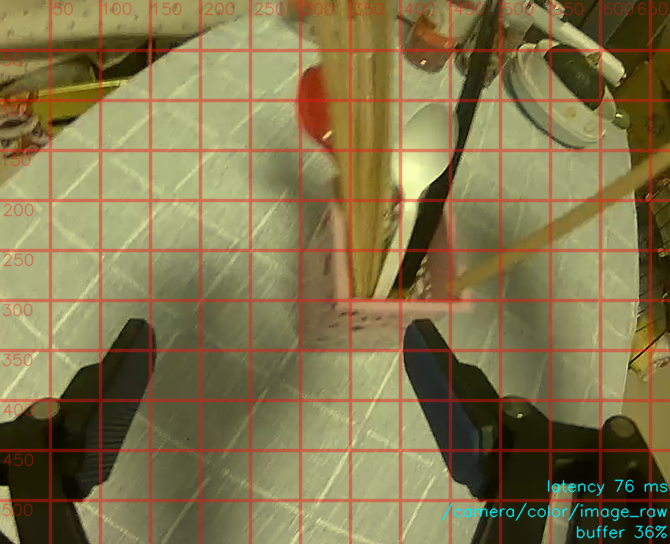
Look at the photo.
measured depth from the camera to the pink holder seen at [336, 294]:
19.3 centimeters
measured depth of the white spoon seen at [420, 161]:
21.5 centimeters
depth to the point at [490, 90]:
48.3 centimeters
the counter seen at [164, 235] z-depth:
27.8 centimeters
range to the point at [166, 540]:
20.2 centimeters
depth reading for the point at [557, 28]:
46.6 centimeters
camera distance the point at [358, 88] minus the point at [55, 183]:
-8.3 centimeters
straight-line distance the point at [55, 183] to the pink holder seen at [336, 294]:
24.2 centimeters
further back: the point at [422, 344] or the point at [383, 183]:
the point at [383, 183]
